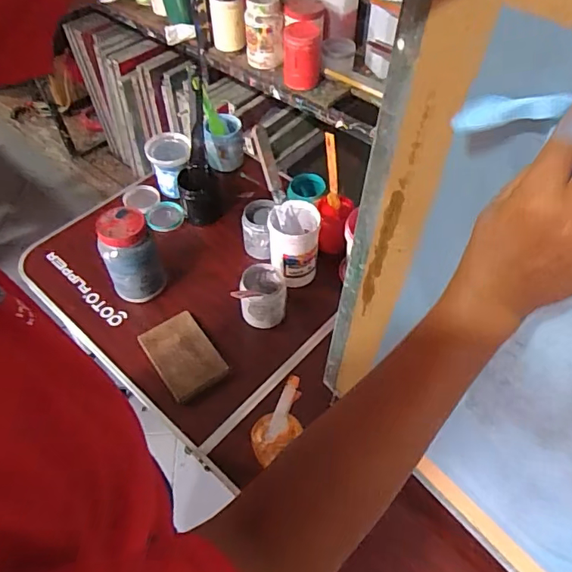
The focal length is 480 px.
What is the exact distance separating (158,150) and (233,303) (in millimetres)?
380

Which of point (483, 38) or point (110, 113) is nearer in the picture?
point (483, 38)

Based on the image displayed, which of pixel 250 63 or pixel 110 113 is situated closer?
pixel 250 63

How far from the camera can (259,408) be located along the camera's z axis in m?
0.809

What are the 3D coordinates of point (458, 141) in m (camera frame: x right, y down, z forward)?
(0.130, -0.109, 0.365)

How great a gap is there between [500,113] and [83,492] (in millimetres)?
365

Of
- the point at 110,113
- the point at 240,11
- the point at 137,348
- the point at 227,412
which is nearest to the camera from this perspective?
the point at 227,412

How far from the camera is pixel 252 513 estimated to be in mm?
310

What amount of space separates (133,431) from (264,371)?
389 mm

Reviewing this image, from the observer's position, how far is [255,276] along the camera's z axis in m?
0.920

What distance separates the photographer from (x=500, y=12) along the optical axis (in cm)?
30.2

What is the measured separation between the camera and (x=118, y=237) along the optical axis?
32.14 inches

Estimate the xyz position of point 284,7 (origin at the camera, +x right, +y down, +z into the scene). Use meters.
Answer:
(-0.005, -0.701, 1.221)

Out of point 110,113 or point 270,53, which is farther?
point 110,113

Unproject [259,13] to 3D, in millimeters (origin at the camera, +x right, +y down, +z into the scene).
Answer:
(-66, -672, 1196)

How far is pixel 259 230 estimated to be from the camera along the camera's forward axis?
956 millimetres

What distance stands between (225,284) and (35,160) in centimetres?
161.3

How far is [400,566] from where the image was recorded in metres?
0.676

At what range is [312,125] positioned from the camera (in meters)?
1.411

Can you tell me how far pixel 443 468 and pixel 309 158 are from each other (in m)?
1.038

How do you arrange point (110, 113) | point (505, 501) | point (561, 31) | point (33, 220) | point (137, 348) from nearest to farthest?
point (561, 31) → point (505, 501) → point (137, 348) → point (110, 113) → point (33, 220)

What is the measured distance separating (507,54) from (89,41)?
5.481 ft

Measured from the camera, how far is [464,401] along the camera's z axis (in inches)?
20.75
